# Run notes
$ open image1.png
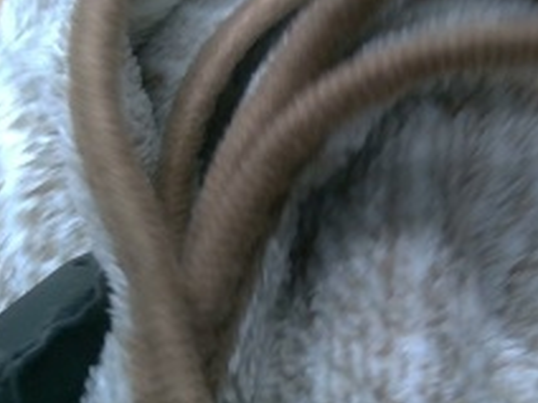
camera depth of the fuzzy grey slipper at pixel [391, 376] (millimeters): 68
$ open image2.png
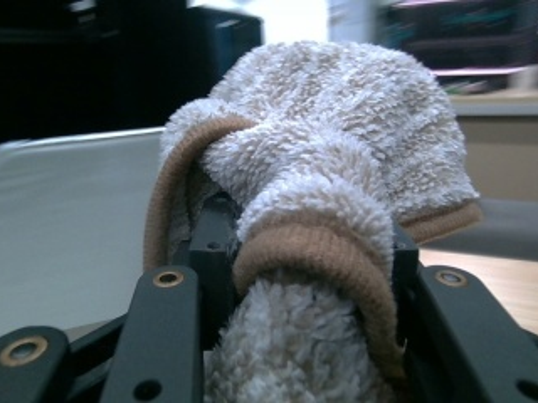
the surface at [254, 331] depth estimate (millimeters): 71
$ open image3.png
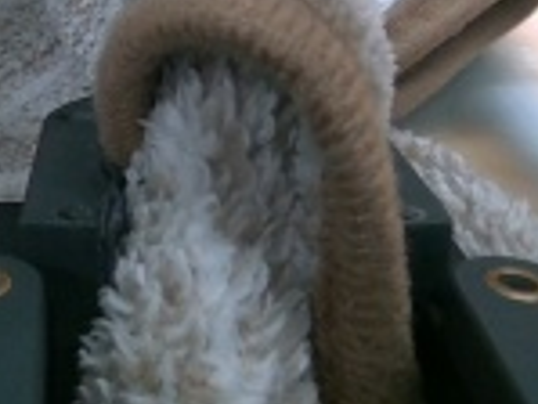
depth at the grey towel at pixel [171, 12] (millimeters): 75
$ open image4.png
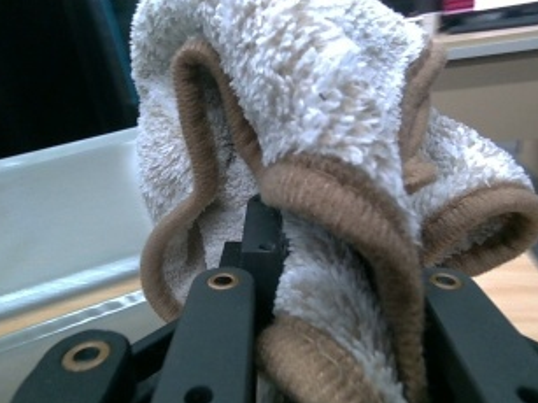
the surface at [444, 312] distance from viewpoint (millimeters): 65
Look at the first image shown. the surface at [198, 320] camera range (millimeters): 69
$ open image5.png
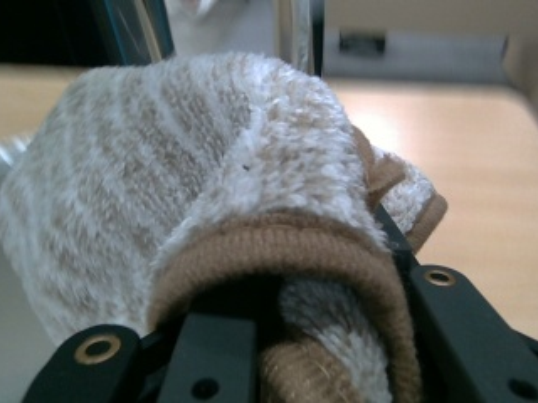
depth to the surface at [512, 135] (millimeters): 338
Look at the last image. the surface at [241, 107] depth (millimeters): 86
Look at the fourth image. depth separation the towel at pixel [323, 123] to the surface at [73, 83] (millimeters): 1282
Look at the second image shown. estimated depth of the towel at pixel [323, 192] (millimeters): 73
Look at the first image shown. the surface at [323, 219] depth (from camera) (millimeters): 78
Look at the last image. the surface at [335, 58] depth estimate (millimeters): 2079
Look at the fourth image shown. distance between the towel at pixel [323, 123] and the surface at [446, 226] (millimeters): 41
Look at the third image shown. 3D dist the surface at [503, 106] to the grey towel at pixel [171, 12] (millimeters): 101
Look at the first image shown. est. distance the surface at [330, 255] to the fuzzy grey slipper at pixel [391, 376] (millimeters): 18
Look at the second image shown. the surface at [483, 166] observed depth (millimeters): 1495
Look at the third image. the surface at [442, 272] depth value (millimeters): 82
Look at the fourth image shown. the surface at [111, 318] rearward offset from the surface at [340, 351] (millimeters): 377
